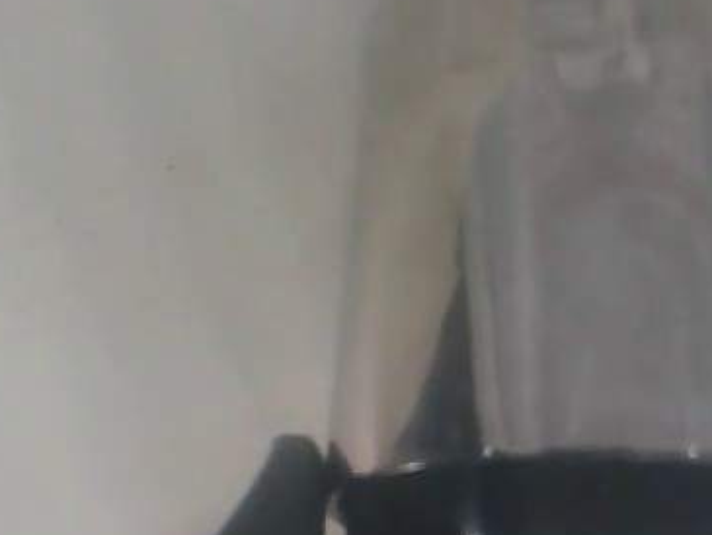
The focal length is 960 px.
3D dist the spot at (223, 41) to the spot at (10, 375) (millimeters): 95
measured depth of the spot at (36, 4) (millimeters): 184
the spot at (32, 135) z distance from camera (millimeters): 196
proximity winner the spot at (223, 41) vs the spot at (10, 375): spot at (223, 41)
distance camera to the spot at (188, 391) (millimeters): 219
